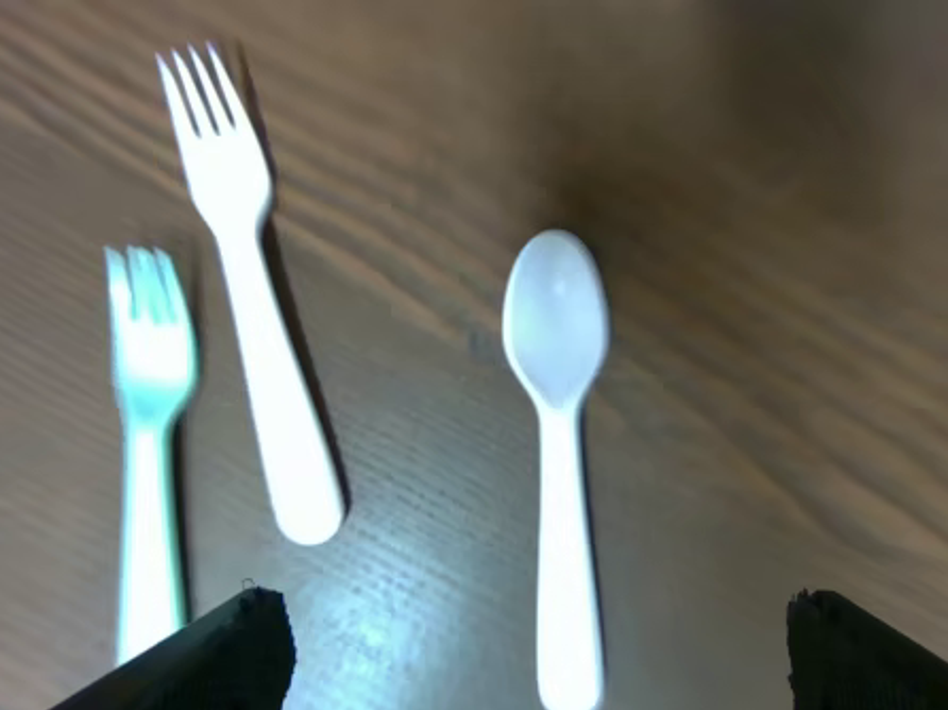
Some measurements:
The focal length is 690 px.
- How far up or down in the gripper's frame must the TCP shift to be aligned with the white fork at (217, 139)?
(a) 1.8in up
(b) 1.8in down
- (a)
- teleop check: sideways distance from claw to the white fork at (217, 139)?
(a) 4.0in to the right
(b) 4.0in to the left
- (b)
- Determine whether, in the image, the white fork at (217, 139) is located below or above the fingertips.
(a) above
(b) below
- (a)
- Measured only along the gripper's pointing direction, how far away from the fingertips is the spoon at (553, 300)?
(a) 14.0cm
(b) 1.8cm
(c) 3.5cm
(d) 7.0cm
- (a)
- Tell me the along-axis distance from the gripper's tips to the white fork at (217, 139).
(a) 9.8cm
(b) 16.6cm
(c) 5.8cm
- (b)
